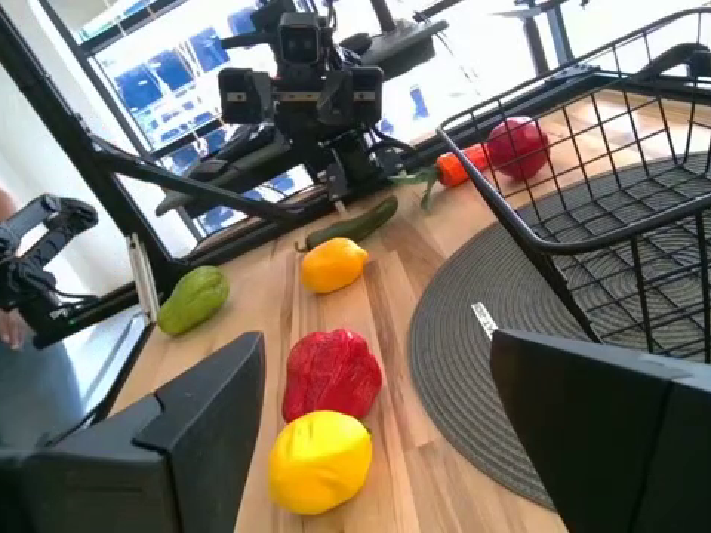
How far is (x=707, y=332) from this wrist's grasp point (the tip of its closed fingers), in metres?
0.226

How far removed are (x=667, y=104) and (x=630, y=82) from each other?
0.302 ft

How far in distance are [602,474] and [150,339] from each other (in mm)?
646

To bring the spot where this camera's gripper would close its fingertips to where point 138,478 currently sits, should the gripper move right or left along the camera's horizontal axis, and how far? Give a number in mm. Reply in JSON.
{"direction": "left", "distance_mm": 29}

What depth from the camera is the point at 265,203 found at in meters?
0.748

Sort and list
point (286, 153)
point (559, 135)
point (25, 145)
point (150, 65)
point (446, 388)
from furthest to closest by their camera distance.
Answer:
point (150, 65) > point (25, 145) > point (286, 153) > point (559, 135) > point (446, 388)

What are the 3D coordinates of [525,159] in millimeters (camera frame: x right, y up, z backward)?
(188, 119, -539)

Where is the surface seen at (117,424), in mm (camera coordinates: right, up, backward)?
(-32, -21, -63)

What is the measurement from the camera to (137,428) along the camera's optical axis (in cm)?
6.1

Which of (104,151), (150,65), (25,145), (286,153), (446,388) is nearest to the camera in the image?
(446,388)

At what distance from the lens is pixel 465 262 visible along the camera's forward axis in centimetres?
45.6

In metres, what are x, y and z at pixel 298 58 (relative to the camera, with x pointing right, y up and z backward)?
(-0.066, 0.241, -0.552)

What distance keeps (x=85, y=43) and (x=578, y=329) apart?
147.14 inches

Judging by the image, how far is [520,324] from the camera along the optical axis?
14.01 inches

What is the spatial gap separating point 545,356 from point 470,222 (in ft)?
1.499

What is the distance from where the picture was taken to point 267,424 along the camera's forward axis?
0.382 m

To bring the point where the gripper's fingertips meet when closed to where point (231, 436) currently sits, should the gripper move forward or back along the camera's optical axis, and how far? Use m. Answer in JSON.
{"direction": "back", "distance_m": 0.030}

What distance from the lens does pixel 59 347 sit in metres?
0.834

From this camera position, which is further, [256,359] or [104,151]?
[104,151]

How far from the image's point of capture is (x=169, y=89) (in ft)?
10.788

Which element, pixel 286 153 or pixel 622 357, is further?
pixel 286 153

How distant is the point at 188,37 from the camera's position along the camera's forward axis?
3166 millimetres

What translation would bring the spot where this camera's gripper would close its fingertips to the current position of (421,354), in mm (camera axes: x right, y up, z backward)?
(45, -50, -268)

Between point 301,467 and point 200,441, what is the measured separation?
22.8 centimetres

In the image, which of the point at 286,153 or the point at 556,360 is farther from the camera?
the point at 286,153

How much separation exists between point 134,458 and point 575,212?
0.464m

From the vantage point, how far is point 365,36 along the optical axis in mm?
1151
